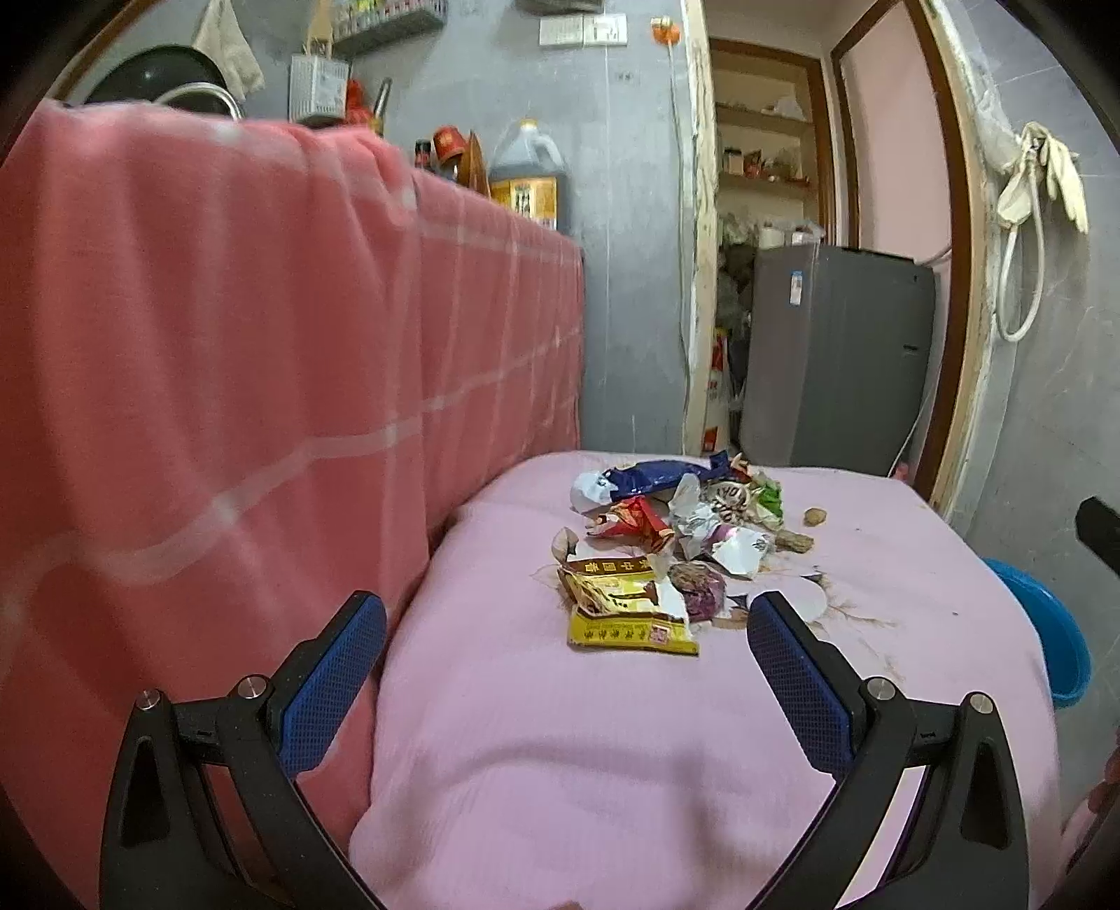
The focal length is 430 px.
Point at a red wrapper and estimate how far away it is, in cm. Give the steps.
Location: (631, 516)
Endpoints: (604, 513), (670, 529)
Apparent size = √((670 − 604)² + (529 − 513)²) = 68 px
True size ≈ 4.4 cm
Distance from the camera = focal length × true size / apparent size = 430 × 4.4 / 68 = 27.8 cm
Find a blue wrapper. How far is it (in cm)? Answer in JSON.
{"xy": [643, 478], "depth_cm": 31.2}
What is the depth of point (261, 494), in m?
0.113
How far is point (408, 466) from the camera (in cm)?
21.3
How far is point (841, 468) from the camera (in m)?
1.152
